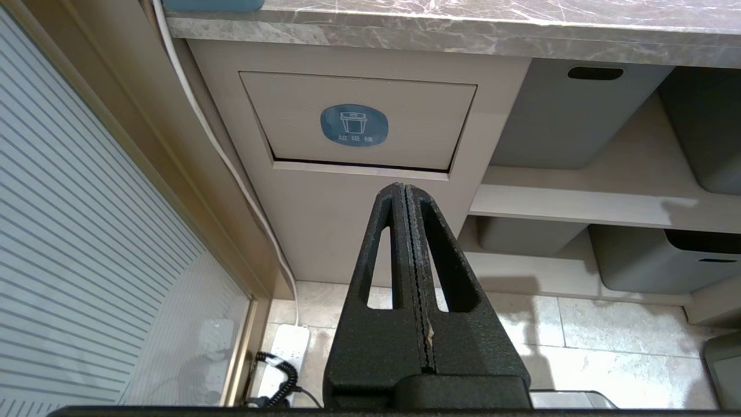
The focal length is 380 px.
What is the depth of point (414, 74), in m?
0.463
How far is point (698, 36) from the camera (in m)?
0.359
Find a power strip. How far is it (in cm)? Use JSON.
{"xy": [292, 335], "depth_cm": 104.6}
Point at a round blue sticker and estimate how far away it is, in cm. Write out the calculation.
Location: (354, 123)
Edges: (321, 125), (388, 125)
Apparent span = 388 - 321 = 67 px
Actual span ≈ 10.0 cm
Depth = focal length * actual span / apparent span = 380 * 10.0 / 67 = 56.7 cm
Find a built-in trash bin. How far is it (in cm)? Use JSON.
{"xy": [660, 261], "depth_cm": 88.1}
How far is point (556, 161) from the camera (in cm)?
77.1
